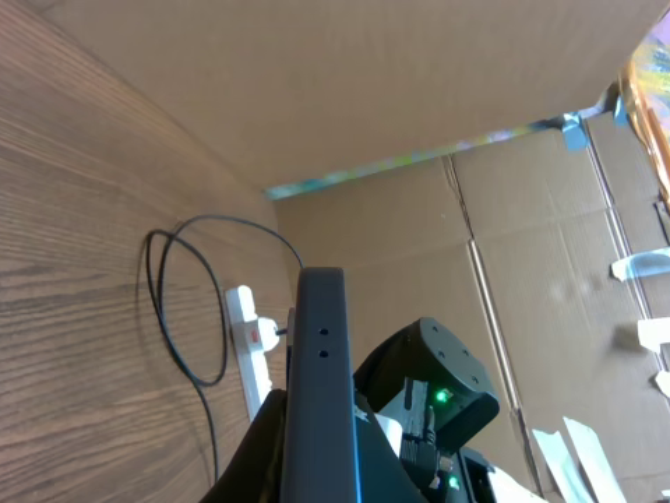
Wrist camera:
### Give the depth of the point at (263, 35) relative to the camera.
542 millimetres

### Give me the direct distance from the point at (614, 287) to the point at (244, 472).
1096 millimetres

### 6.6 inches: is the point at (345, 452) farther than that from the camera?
No

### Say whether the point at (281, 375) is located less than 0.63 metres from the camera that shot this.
No

